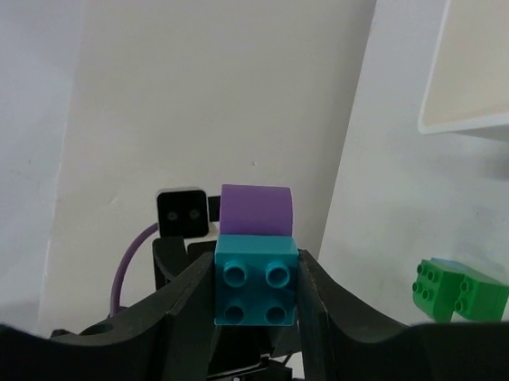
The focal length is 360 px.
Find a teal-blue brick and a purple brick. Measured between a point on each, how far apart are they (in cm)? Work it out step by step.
Teal-blue brick: pixel (255, 265), depth ≈ 13.2 cm
Purple brick: pixel (253, 209), depth ≈ 15.6 cm
Gap across the image ≈ 2.1 cm
Depth gap = 15.6 − 13.2 = 2.4 cm
Straight-line distance = √(gap across the image² + depth gap²) = √(2.1² + 2.4²) = 3.2 cm
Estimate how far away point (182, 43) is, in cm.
70.9
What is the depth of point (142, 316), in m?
0.08
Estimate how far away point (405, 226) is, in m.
0.43
